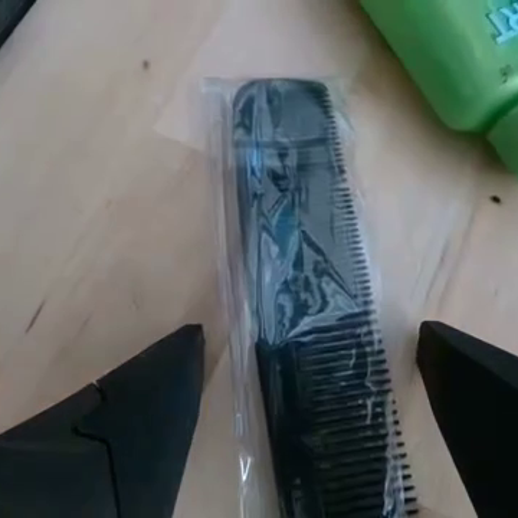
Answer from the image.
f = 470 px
The up/down offset of the green bottle at column 482, row 58 from the tool axis, in the gripper frame, is 61 mm up.
The forward distance from the fingertips along the gripper's pointing direction to the green bottle at column 482, row 58 is 14 mm.
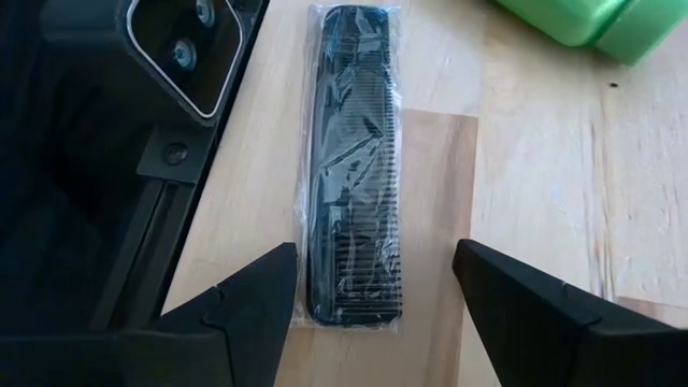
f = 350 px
The up/down offset of the black frame rail at column 161, row 161 from the tool axis, in the gripper frame, is 24 mm up.
The forward distance from the fingertips along the gripper's pointing direction to the black frame rail at column 161, row 161 is 21 mm.
